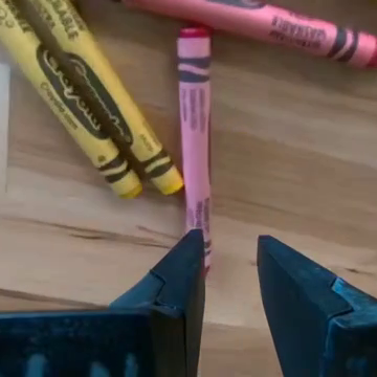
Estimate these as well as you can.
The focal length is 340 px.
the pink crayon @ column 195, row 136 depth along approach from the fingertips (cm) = 1
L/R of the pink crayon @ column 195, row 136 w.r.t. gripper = left
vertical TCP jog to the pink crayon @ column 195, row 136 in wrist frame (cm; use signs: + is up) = 3
